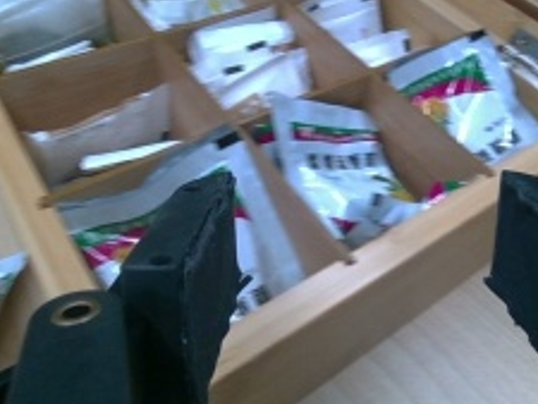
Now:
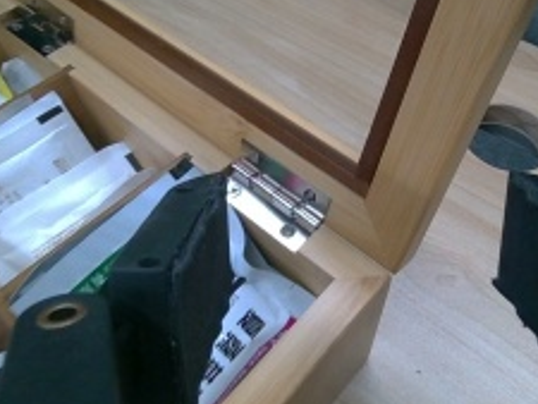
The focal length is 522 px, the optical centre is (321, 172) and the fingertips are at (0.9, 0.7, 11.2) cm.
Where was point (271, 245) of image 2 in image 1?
[531, 93]
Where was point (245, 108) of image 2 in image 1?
[525, 8]
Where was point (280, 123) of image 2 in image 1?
out of view
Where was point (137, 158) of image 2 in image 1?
[411, 42]
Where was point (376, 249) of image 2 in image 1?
out of view
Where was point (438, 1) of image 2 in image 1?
out of view
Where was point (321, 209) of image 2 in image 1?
out of view
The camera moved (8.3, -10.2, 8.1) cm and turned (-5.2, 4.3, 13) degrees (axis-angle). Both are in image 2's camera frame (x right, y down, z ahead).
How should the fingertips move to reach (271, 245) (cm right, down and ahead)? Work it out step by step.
Match in image 1: (531, 93)
Lens distortion: small
Corrected for the turn = (531, 93) rotated by (5.2, -4.3, -13) degrees = (463, 6)
Shift in y = 6 - 245 = -239 px
Pixels from centre = 6 - 172 = -166 px
Depth = (focal length * move down - pixels from centre * move ahead) / shift = (522 * (-10.2) - (-166) * 8.1) / (-239) = (-5324.4 - (-1344.6)) / (-239) = -3979.8 / (-239) = 16.7 cm
Right of the camera = (x - centre x) * depth / focal length = (271 - 321) * 16.7 / 522 = -1.6 cm
Down from the camera = (y - centre y) * depth / focal length = (245 - 172) * 16.7 / 522 = 2.3 cm
Offset = (right, down, depth) - fingertips = (-1.6, 2.3, 16.7) - (0.9, 0.7, 11.2) = (-2.5, 1.6, 5.5) cm
Between the fingers? no
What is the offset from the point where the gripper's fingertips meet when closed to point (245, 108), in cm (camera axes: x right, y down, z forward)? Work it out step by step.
Match in image 1: (525, 8)
Lens distortion: small
Corrected for the turn = (525, 8) rotated by (5.2, -4.3, -13) degrees = (440, -79)
Shift in x = 440 - 245 = 195 px
Pixels from centre = 440 - 321 = 119 px
Depth = (focal length * move right - pixels from centre * move ahead) / shift = (522 * 8.3 - 119 * 8.1) / 195 = (4332.6 - 963.9) / 195 = 3368.7 / 195 = 17.3 cm
Right of the camera = (x - centre x) * depth / focal length = (245 - 321) * 17.3 / 522 = -2.5 cm
Down from the camera = (y - centre y) * depth / focal length = (108 - 172) * 17.3 / 522 = -2.1 cm
Offset = (right, down, depth) - fingertips = (-2.5, -2.1, 17.3) - (0.9, 0.7, 11.2) = (-3.4, -2.8, 6.1) cm
Between the fingers? no
